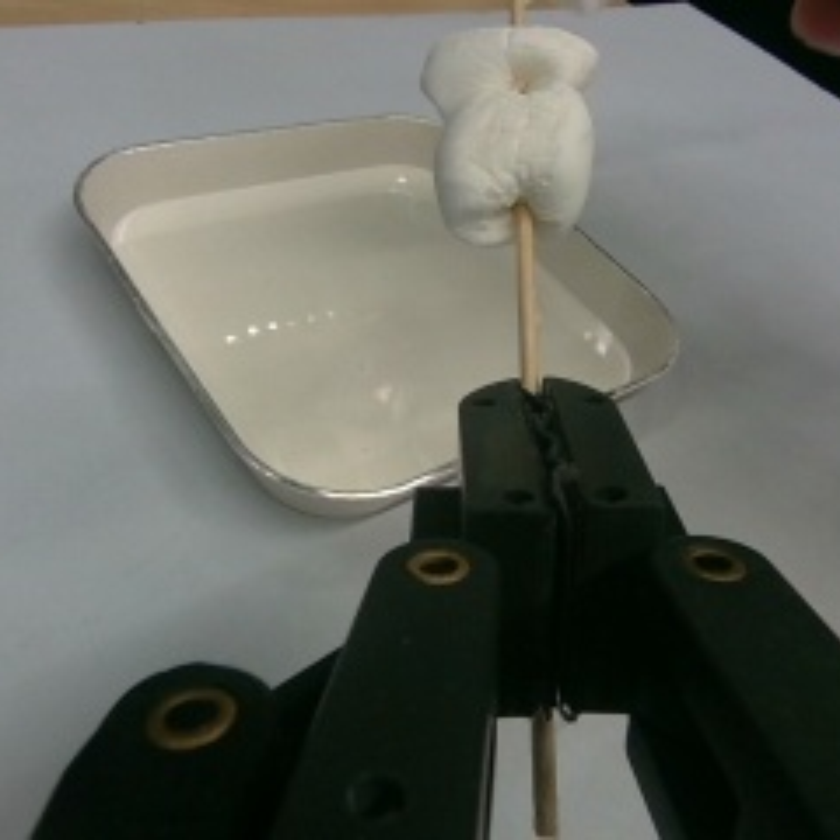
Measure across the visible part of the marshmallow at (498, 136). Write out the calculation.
True size ≈ 2.6 cm
Edge pixels: (446, 136), (589, 136)
Apparent size = 589 - 446 = 143 px
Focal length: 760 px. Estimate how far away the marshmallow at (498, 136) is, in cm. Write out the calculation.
Distance = focal length · true size / apparent size = 760 · 2.6 / 143 = 13.8 cm
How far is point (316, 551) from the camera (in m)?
0.184
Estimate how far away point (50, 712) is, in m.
0.147
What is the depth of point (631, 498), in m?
0.080
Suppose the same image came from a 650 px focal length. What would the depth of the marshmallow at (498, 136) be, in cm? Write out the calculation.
Distance = focal length · true size / apparent size = 650 · 2.6 / 143 = 11.8 cm
